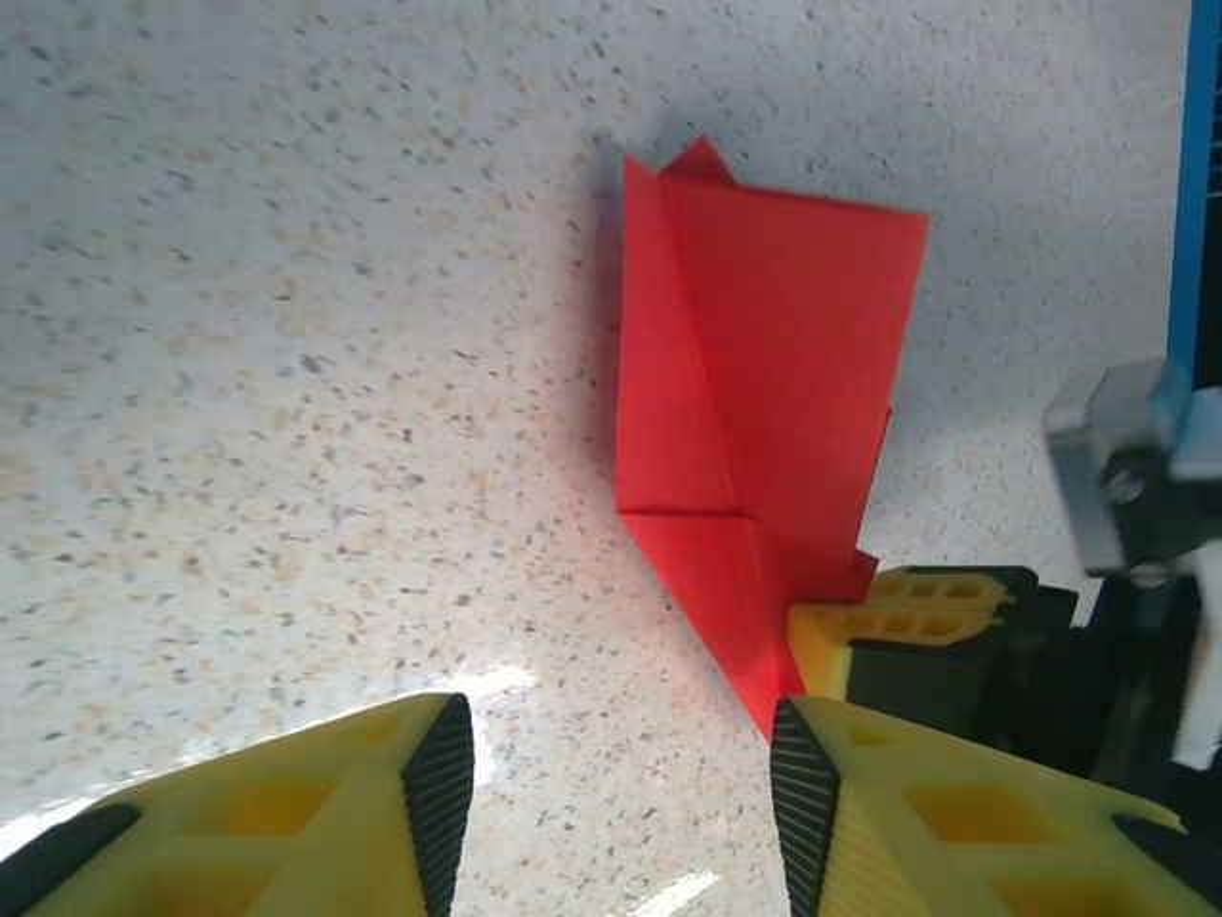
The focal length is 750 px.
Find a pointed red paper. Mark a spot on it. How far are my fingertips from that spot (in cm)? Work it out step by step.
Where the fingertips would meet: pixel (621, 730), depth ≈ 9.3 cm
Pointed red paper: pixel (766, 297), depth ≈ 20.5 cm
Forward = object depth - fingertip depth = 20.5 - 9.3 = 11.2 cm
Right of the fingertips ≈ 4.2 cm
Down from the fingertips ≈ -7.8 cm
Distance = √(forward² + right² + down²) = √(11.2² + 4.2² + (-7.8)²) = 14.3 cm
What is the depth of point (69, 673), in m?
0.152
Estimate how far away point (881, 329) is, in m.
0.196
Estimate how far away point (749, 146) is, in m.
0.255
